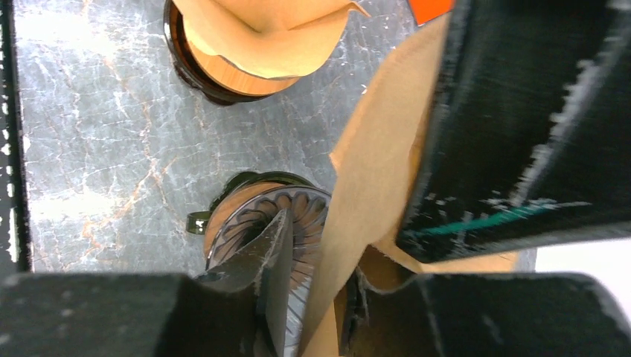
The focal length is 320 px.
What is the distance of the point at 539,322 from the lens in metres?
0.03

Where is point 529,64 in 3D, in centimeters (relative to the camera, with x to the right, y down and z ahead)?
(4.1, -2.2, 6.1)

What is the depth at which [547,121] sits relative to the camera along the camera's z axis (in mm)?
62

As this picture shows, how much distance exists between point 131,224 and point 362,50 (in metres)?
0.32

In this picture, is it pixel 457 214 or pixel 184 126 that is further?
pixel 184 126

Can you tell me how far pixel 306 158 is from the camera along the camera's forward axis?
37.0cm

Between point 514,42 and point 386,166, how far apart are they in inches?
1.63

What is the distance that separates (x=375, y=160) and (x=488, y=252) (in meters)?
0.04

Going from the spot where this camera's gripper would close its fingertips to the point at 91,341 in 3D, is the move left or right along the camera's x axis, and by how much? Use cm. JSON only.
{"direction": "left", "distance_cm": 1.9}

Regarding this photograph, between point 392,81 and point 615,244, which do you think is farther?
point 615,244

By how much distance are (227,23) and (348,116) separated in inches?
8.42

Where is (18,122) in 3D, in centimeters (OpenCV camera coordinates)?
(-24.5, -4.7, 26.4)

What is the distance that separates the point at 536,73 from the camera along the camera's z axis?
6.1 centimetres

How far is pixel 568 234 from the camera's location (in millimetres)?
66

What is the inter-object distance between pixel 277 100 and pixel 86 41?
176 mm

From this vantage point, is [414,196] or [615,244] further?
[615,244]

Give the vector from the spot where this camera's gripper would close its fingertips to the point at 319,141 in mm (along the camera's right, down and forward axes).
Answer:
(8, -61, 224)

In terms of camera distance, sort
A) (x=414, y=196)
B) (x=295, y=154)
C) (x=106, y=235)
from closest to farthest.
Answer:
(x=414, y=196), (x=106, y=235), (x=295, y=154)

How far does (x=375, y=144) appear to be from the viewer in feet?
0.31

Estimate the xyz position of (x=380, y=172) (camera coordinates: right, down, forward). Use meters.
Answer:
(0.019, -0.002, 0.093)

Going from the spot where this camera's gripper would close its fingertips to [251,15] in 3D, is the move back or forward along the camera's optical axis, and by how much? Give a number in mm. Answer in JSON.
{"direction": "forward", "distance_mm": 77}

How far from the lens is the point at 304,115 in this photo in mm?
363

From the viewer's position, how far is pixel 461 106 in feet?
0.23

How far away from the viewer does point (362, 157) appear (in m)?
0.10

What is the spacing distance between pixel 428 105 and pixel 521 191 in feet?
0.09

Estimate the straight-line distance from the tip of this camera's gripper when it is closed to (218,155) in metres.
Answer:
0.21

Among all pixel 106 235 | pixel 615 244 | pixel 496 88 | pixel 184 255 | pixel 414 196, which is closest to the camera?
pixel 496 88
